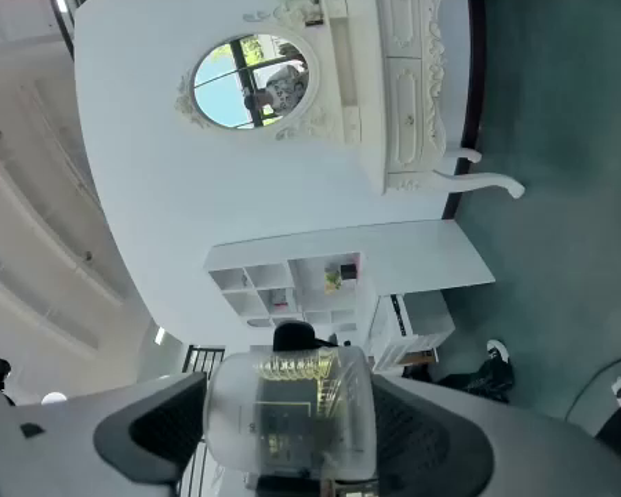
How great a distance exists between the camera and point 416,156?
2.402 ft

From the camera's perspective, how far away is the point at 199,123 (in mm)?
923

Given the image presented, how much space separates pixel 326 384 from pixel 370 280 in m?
1.22

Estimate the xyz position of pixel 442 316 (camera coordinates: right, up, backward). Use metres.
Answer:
(1.184, -0.575, -1.669)

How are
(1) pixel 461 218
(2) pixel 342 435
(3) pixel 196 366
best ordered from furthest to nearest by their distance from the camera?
(3) pixel 196 366 > (1) pixel 461 218 > (2) pixel 342 435

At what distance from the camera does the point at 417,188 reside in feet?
2.77

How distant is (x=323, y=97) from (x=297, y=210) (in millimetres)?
714

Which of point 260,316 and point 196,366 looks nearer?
point 260,316

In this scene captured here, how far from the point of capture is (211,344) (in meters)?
3.00

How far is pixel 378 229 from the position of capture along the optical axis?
4.896ft

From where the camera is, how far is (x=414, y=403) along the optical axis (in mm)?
65

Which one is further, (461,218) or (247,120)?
(461,218)

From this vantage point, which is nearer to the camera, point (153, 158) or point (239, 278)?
point (153, 158)

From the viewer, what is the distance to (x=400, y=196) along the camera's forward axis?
4.563 ft

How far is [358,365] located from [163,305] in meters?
2.87

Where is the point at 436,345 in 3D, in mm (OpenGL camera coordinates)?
(1251, -905, -1773)

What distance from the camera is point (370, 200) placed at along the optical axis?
140.7cm

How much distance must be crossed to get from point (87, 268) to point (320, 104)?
4865 millimetres

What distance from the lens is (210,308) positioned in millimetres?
2202

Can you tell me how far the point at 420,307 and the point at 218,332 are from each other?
255.4cm

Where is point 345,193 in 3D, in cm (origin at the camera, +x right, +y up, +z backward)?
(23.2, 35.7, -136.3)

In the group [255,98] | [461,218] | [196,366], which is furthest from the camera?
[196,366]

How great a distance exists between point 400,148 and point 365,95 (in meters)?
0.28
